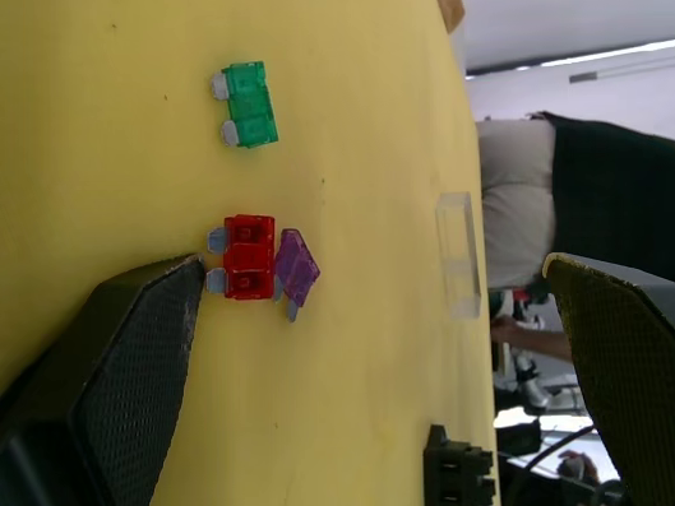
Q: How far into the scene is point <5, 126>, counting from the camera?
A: 6.9 cm
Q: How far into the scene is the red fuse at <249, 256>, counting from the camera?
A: 11.1 cm
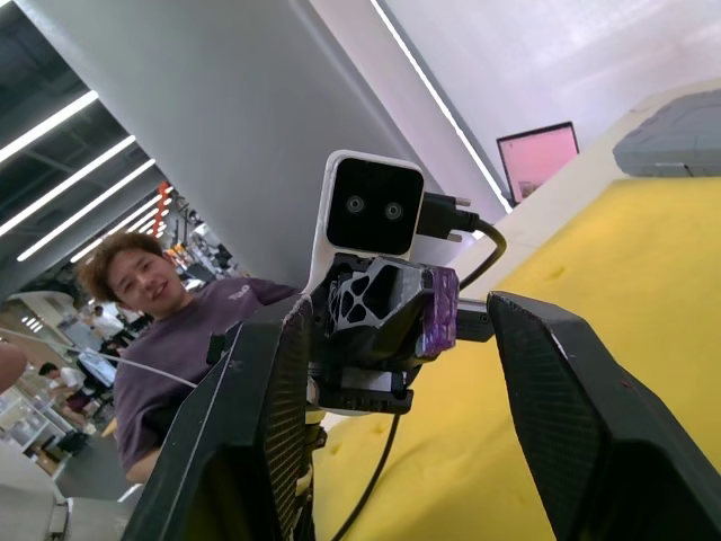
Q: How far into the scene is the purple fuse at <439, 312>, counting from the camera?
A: 10.0 cm
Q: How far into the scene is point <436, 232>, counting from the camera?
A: 22.3 cm
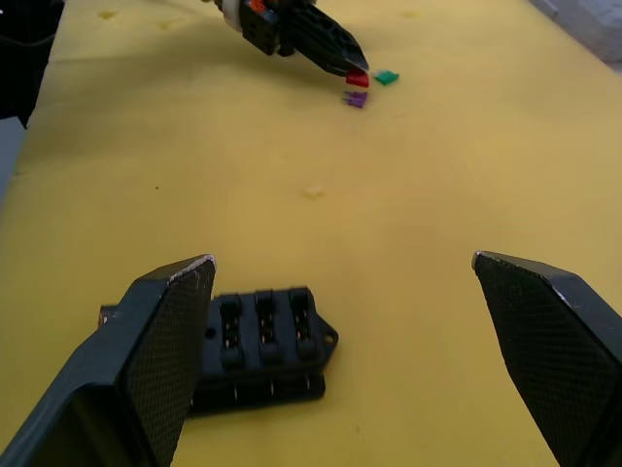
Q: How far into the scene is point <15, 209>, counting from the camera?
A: 22.8 cm
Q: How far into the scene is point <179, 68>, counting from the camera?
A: 32.5 cm
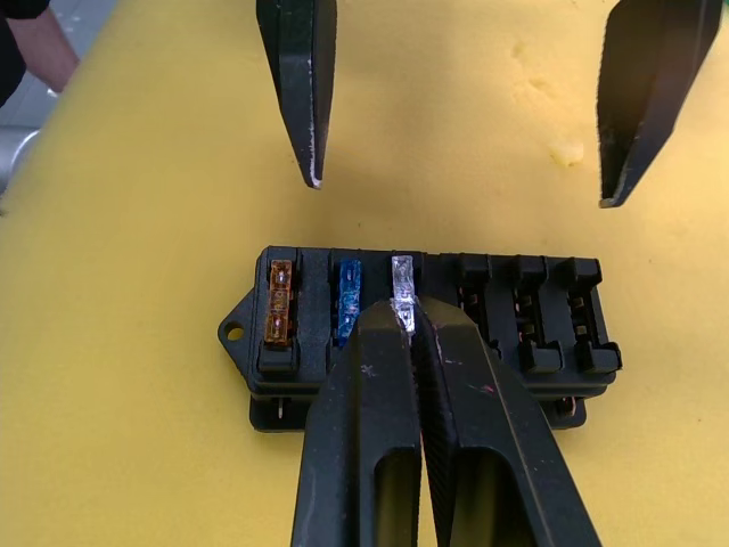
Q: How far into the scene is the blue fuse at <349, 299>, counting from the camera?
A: 11.3 cm
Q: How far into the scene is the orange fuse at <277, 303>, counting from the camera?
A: 11.1 cm
